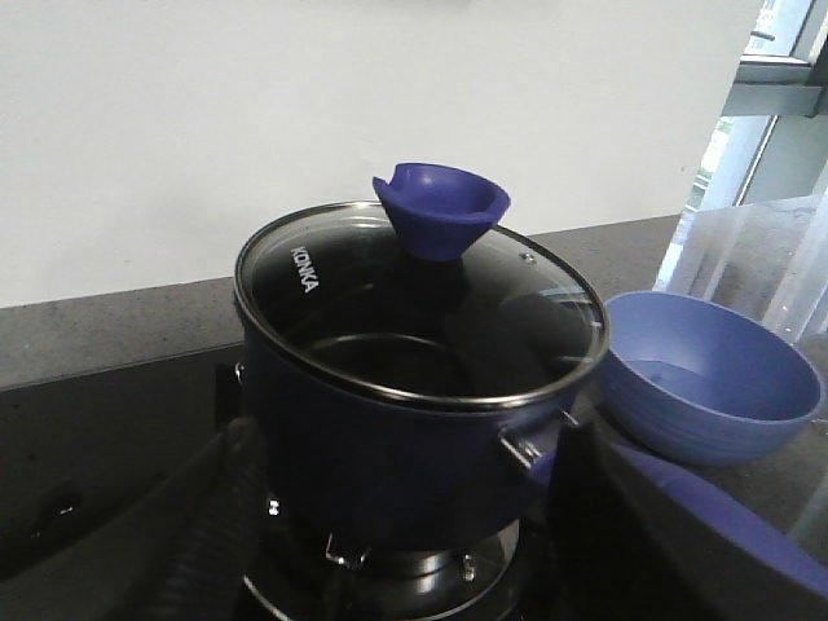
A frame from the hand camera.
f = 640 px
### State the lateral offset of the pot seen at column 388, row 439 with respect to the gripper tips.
left: 0.8 centimeters

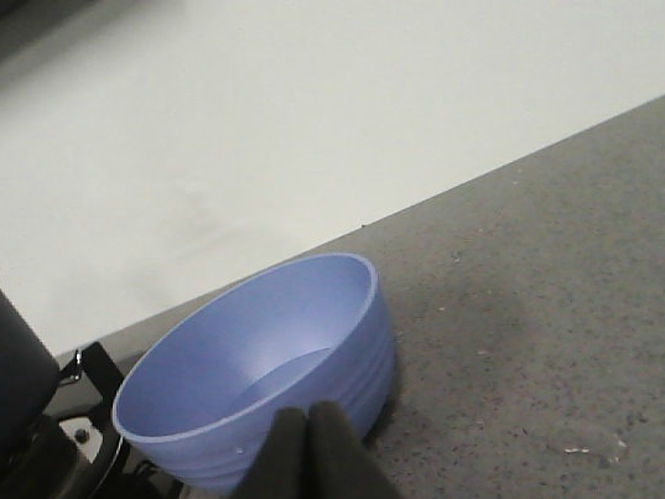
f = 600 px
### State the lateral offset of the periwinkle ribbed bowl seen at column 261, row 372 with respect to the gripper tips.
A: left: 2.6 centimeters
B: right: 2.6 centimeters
A

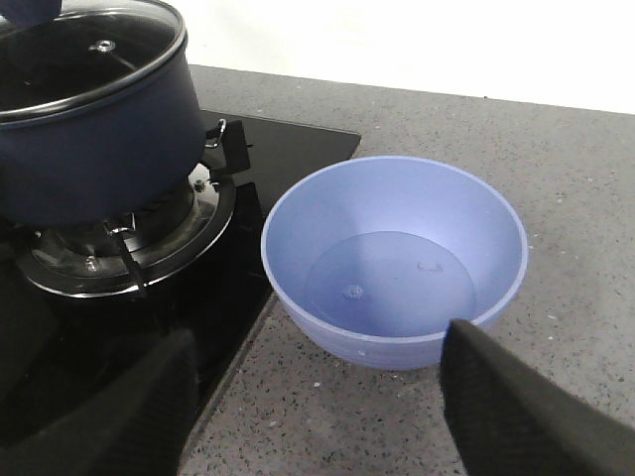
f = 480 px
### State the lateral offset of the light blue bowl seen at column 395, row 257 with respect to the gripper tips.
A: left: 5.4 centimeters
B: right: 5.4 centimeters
B

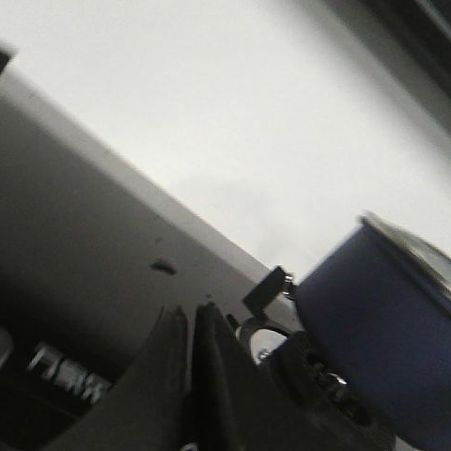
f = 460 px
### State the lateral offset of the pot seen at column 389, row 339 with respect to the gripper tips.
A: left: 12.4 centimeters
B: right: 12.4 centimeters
B

